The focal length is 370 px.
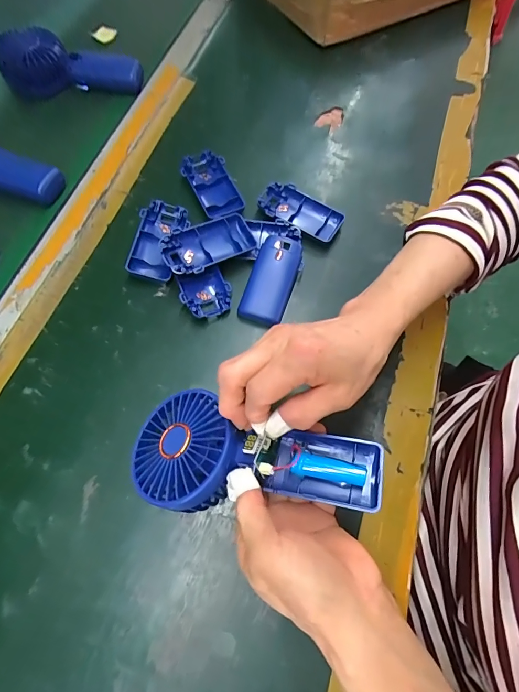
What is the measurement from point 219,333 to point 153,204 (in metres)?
0.17

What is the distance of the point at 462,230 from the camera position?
0.28 metres

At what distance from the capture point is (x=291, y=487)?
0.25 meters

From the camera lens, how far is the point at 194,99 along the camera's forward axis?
52.7cm

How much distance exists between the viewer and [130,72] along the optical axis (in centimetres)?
49.7

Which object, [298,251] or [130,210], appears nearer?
[298,251]

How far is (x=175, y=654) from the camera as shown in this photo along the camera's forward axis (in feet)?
0.88

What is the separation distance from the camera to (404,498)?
31.2 centimetres

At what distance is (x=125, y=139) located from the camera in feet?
1.53

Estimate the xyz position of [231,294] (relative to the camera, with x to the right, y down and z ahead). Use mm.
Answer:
(-28, -52, 373)

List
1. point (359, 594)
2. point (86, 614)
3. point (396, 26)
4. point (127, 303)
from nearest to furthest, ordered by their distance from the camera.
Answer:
1. point (359, 594)
2. point (86, 614)
3. point (127, 303)
4. point (396, 26)

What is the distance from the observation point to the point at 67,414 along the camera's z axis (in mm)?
332

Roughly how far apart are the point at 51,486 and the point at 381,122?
1.794 feet

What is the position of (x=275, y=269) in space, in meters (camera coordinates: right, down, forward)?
(0.016, -0.076, 0.370)

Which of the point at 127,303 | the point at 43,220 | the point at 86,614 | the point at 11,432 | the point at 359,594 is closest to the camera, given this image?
the point at 359,594

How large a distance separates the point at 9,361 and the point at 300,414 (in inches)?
11.08

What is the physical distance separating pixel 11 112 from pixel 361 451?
2.178 ft

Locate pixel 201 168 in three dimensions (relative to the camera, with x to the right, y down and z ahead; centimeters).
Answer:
(-7.0, -21.2, 44.2)

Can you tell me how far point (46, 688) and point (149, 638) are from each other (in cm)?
7.2

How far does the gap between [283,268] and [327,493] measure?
214 millimetres

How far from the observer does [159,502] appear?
0.25 metres

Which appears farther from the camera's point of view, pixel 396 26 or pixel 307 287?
pixel 396 26

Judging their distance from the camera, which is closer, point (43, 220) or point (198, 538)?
point (198, 538)
